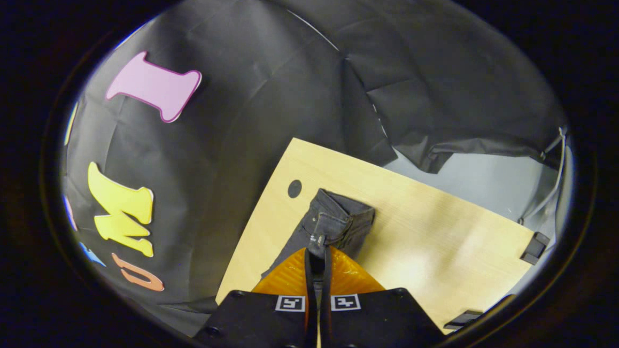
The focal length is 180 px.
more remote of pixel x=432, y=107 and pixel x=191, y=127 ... Pixel x=432, y=107
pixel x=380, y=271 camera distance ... 247 mm
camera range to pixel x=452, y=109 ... 497 mm
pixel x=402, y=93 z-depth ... 561 mm
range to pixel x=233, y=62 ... 354 mm
